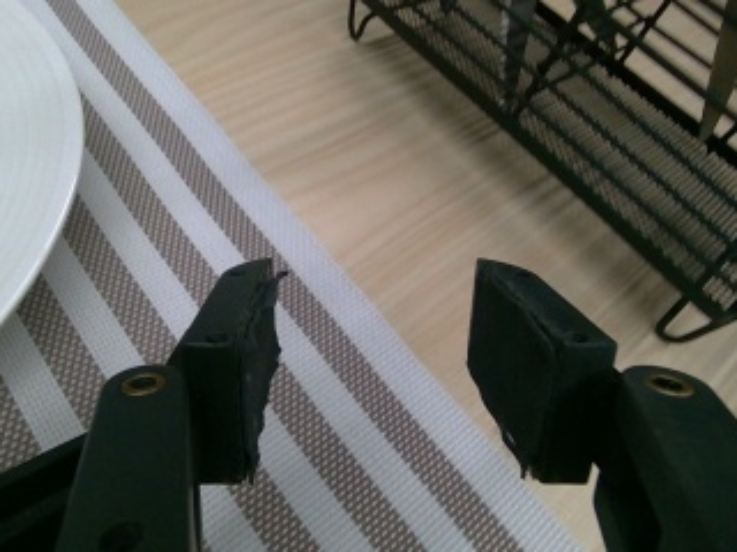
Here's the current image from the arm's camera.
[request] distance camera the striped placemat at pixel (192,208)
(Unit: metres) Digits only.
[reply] 0.18
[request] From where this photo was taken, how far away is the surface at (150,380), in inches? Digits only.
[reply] 3
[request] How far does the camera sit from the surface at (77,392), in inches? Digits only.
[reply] 5
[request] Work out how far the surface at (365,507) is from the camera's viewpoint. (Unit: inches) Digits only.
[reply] 6
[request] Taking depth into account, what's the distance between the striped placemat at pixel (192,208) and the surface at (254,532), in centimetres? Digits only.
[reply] 11
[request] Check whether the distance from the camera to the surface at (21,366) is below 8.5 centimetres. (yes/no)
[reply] No.
